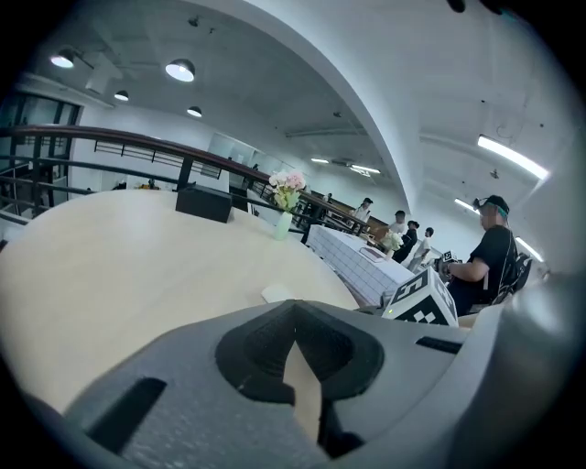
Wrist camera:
Find the distance between pixel (352, 118) and the camera. Give it in mm. Roughly is fine.
=> 2713 mm
What's the camera's distance to pixel (367, 250), in mm? Roughly is fine.
=> 1013 mm
How far would I have to move to get from pixel (280, 252) to pixel (200, 160) in a straight line, in mm? Roughly is fine.
=> 778 mm
Would you say pixel (280, 252) lies more than 800 mm from where the camera is? Return a boolean.
=> False
How far off is pixel (296, 114) from pixel (367, 250), in mm? Roughly is fine.
=> 4546 mm
Is it more than 2000 mm from the camera to pixel (200, 160)? Return a boolean.
=> False
